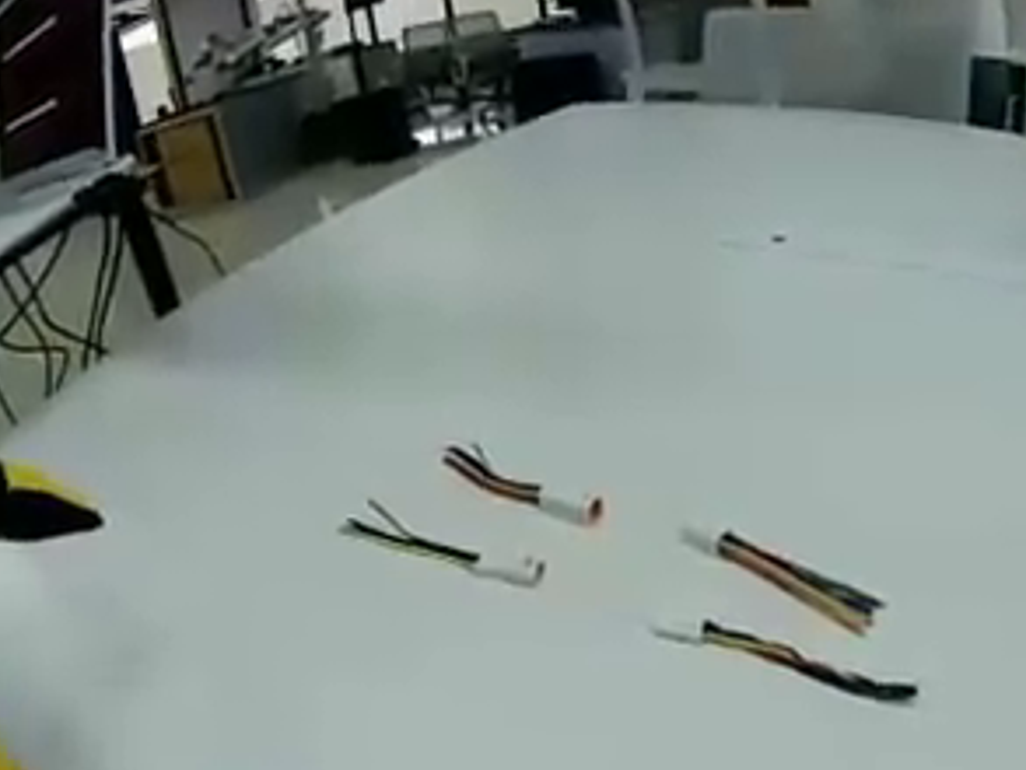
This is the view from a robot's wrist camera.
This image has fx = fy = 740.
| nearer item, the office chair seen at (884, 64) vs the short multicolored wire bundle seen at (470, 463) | short multicolored wire bundle |
